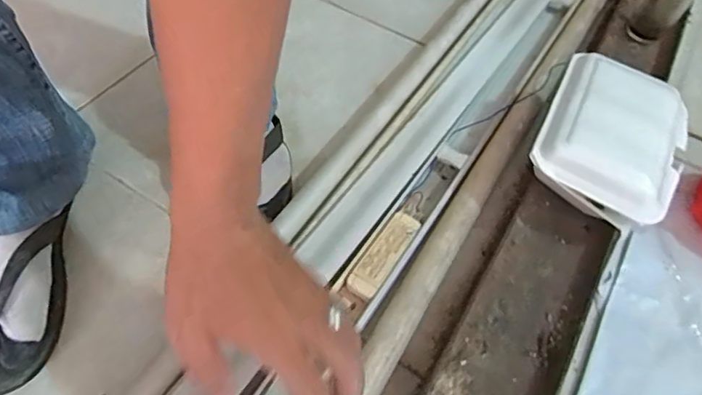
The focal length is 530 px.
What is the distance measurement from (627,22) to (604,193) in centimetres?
38.5

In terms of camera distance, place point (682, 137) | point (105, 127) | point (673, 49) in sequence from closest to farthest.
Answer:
point (682, 137) → point (105, 127) → point (673, 49)

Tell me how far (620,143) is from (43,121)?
20.29 inches

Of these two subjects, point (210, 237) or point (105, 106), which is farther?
point (105, 106)

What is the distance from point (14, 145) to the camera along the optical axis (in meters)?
0.464

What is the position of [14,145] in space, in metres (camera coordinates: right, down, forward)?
(-0.285, -0.046, 0.464)

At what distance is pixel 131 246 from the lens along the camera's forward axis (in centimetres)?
55.3

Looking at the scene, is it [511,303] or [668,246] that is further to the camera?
[668,246]

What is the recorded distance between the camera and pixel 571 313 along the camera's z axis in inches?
19.16

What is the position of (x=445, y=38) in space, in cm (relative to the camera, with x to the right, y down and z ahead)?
(12.5, -20.9, 67.8)

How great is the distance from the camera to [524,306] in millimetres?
492

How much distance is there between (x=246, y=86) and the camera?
278mm

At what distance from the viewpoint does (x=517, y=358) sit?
46.7 cm

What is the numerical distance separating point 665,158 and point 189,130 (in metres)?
0.440

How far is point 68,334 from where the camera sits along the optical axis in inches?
19.73

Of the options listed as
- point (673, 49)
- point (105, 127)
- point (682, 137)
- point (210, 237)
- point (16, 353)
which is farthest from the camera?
point (673, 49)

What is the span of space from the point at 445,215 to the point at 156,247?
0.971ft

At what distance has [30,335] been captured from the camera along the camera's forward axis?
464 mm

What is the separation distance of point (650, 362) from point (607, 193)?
165 mm

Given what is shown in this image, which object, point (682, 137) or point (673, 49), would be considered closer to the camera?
point (682, 137)

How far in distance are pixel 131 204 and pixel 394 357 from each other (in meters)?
0.318

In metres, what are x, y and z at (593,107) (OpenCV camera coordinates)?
(0.238, -0.089, 0.504)

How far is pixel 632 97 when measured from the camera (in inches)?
20.38
